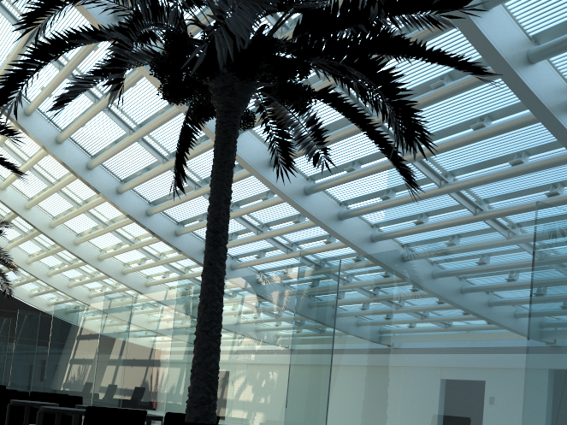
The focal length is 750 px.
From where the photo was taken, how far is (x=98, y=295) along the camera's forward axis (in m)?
30.0

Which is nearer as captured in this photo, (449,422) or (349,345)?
(449,422)

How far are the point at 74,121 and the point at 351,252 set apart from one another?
7239 mm

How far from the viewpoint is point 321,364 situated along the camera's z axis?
7470mm

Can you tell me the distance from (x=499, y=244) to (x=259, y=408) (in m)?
3.72

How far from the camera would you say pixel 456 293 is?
6339 mm

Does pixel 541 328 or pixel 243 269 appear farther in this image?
pixel 243 269

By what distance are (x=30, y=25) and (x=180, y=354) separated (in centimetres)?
429

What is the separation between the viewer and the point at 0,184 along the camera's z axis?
23.9m

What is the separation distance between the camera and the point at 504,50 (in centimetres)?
973

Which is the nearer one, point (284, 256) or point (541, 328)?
point (541, 328)

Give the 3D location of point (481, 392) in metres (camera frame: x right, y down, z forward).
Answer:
(1.59, 1.42, 5.85)

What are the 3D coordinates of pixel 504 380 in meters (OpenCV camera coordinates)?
(1.72, 1.29, 5.69)

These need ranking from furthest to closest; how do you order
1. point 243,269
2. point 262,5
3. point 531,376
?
1. point 243,269
2. point 262,5
3. point 531,376

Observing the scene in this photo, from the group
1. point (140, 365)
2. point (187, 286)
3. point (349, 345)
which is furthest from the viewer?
point (140, 365)

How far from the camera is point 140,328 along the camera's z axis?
39.1ft

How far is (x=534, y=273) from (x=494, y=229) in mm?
9109

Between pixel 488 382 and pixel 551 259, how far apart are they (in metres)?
1.19

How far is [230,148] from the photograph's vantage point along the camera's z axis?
7.90 m

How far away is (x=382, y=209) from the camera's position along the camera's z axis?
14.7 metres

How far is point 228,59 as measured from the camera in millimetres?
7366

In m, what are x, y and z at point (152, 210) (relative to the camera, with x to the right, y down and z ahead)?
(-3.40, -0.03, 19.57)

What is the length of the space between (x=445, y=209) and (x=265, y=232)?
4955mm
